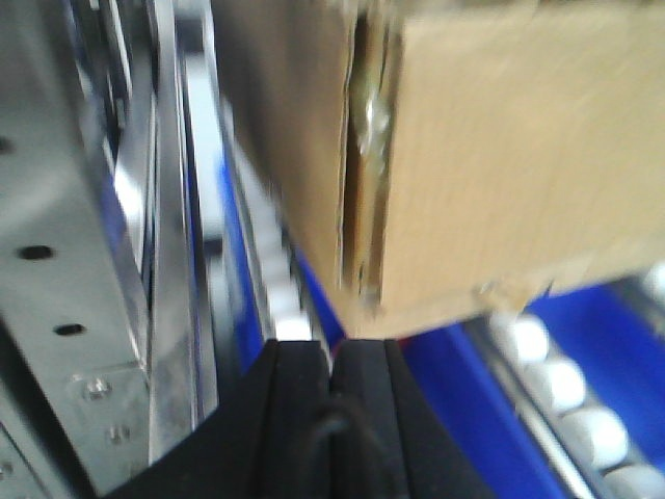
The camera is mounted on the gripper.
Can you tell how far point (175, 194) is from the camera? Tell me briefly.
The distance from the camera to point (175, 194) is 16.3 in.

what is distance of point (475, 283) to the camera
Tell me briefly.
The distance between the lens and point (475, 283) is 10.9 in.

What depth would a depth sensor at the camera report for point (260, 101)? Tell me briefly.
From the viewpoint of this photo, point (260, 101) is 14.0 in away.

